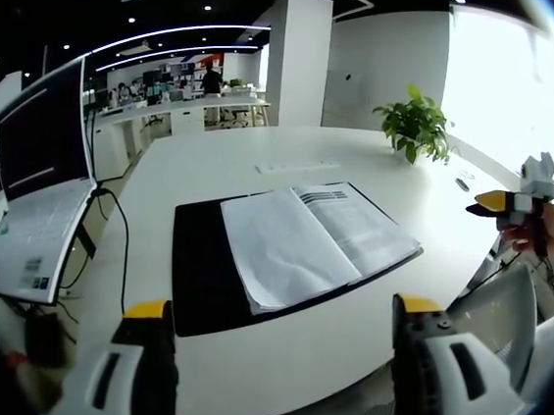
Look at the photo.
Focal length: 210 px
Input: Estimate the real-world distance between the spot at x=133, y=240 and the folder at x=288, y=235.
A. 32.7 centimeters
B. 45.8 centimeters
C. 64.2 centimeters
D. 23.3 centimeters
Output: A.
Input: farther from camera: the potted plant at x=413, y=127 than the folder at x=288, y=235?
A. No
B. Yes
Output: B.
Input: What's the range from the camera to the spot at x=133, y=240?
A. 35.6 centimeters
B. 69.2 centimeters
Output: A.
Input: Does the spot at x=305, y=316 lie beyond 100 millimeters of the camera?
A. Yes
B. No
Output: A.
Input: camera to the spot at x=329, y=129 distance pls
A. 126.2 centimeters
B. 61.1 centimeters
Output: A.
